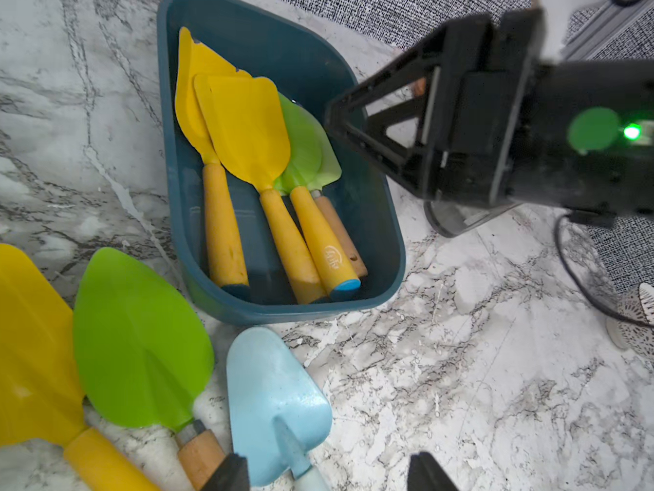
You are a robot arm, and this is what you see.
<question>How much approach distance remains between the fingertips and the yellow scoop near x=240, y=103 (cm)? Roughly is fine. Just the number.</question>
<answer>23</answer>
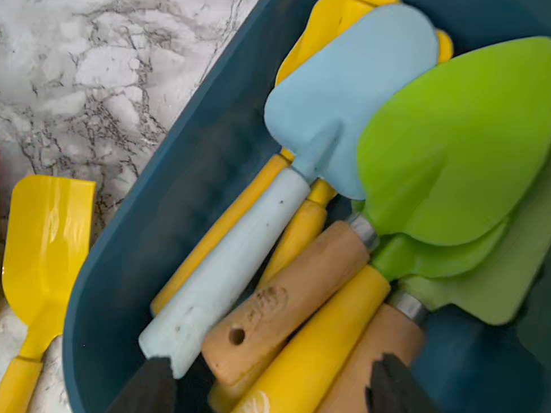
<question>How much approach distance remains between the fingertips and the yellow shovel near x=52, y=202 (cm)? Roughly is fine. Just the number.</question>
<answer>14</answer>
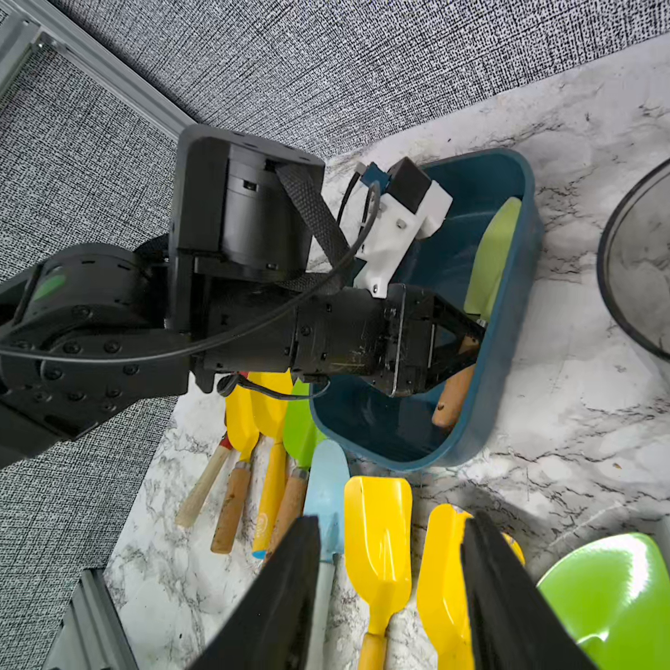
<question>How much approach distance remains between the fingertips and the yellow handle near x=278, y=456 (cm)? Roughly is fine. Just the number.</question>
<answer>25</answer>
